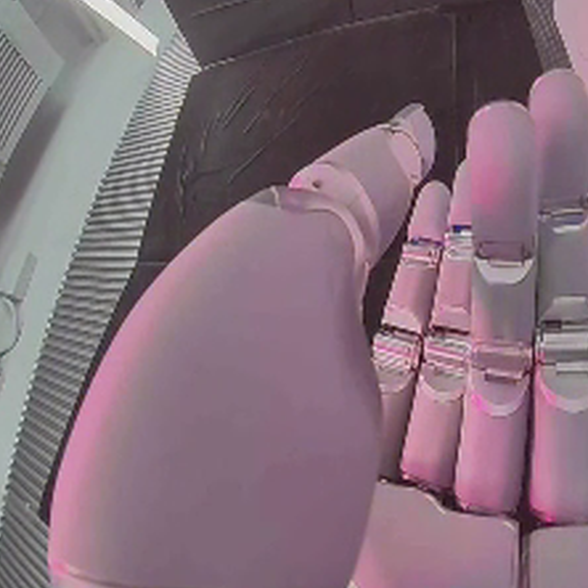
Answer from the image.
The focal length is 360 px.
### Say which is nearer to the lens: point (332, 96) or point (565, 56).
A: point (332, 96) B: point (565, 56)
B: point (565, 56)

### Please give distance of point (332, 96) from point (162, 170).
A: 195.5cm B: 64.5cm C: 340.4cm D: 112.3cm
B: 64.5cm

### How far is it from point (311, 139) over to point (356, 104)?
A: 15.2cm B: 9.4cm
A: 15.2cm

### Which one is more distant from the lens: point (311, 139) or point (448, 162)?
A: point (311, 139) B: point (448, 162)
A: point (311, 139)

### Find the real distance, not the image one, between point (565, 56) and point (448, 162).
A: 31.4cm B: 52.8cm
B: 52.8cm

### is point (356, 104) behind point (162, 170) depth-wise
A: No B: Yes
A: No

